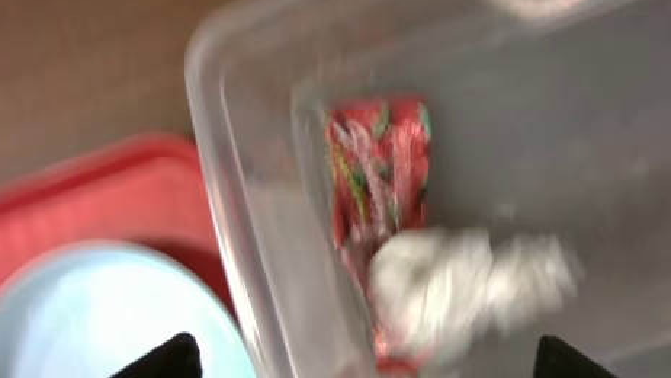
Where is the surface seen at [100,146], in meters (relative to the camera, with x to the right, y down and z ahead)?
(-0.145, -0.027, 0.302)

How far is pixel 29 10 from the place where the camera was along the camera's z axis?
32.4 centimetres

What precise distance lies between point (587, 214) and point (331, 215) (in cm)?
12.7

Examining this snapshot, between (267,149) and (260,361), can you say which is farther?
(267,149)

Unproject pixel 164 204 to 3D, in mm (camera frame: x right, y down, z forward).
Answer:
(-100, 9, 284)

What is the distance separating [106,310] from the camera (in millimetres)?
284

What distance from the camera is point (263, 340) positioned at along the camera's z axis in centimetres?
16.1

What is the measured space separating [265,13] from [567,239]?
0.175m

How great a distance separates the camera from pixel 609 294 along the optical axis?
0.220 metres

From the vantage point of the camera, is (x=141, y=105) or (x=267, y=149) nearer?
(x=267, y=149)

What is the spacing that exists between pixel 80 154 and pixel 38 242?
60 mm

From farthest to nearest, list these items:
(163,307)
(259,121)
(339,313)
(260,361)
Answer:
(163,307)
(339,313)
(259,121)
(260,361)

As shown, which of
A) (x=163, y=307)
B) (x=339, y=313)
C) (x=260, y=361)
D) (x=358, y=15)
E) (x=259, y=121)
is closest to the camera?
(x=260, y=361)

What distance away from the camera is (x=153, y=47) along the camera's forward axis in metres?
0.298

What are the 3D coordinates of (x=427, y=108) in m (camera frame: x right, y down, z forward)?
(0.050, -0.043, 0.250)

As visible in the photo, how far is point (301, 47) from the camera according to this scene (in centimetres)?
18.8

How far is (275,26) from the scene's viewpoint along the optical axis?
0.172m

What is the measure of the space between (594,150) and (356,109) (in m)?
0.123

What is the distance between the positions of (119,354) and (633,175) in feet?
0.969

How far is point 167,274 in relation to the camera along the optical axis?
0.266 metres

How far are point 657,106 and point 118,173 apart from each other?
29.8cm

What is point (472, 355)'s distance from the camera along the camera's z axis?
23.4cm

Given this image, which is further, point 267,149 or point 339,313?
point 339,313
